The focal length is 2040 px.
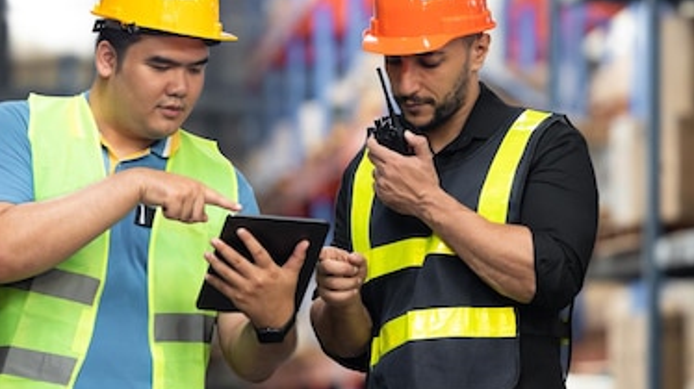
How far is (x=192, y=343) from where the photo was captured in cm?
412

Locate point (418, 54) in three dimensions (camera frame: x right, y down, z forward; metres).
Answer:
(0.15, -0.29, 4.21)

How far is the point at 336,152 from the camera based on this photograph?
57.0 feet

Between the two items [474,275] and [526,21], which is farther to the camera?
[526,21]

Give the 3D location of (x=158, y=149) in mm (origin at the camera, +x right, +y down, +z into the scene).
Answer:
(-391, -94, 4232)

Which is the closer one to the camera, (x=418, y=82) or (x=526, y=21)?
(x=418, y=82)

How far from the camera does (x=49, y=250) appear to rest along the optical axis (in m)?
3.88

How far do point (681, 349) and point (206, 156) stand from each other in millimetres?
6204

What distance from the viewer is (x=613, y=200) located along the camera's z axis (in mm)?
10947

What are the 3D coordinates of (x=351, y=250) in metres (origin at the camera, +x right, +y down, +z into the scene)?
(0.01, 0.12, 4.42)

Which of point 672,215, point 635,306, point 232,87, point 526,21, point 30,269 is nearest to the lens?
point 30,269

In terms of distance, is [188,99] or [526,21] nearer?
[188,99]

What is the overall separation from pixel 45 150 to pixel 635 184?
22.2 ft

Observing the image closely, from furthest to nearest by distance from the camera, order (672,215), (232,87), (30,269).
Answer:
(232,87), (672,215), (30,269)

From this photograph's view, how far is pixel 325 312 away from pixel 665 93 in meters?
5.93

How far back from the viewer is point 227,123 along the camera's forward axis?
27506 millimetres

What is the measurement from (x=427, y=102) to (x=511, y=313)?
473 millimetres

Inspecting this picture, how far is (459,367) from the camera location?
13.4ft

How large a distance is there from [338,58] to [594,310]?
8.57m

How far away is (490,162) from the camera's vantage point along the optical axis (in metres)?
4.20

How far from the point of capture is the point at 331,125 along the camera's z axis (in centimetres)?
1776

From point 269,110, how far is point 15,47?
4.57 meters

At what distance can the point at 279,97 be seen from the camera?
24346 mm
